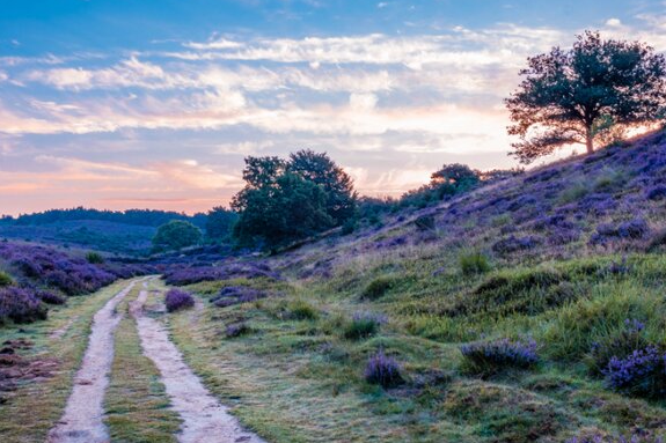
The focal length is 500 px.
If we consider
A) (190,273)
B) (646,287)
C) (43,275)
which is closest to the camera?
(646,287)

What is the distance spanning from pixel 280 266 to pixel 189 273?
829 centimetres

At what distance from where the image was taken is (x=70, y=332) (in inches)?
621

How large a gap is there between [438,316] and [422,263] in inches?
293

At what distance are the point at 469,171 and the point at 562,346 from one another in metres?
74.5

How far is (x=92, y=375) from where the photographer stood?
1055cm

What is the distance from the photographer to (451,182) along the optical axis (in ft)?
219

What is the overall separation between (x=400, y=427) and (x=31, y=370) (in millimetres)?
8329

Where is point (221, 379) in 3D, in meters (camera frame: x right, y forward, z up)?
(-2.32, 10.35, -3.29)

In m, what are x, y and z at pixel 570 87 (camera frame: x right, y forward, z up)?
(20.49, 44.24, 11.65)

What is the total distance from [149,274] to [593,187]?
44.0 meters

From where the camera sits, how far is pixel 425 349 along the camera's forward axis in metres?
10.5

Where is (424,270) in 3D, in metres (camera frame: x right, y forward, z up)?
(3.39, 18.95, -1.81)

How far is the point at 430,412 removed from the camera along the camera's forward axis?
7.62 m

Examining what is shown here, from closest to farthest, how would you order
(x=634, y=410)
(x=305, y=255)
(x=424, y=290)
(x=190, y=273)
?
(x=634, y=410)
(x=424, y=290)
(x=190, y=273)
(x=305, y=255)

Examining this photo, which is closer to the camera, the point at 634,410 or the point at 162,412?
the point at 634,410

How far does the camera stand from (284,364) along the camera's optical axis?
1133 cm

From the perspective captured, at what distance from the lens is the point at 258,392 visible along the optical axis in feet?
31.1

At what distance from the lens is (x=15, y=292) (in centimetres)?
1904

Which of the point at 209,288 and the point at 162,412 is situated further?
the point at 209,288

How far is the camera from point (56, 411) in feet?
26.4

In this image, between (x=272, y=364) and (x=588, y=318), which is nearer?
(x=588, y=318)

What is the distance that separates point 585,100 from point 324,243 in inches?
1104
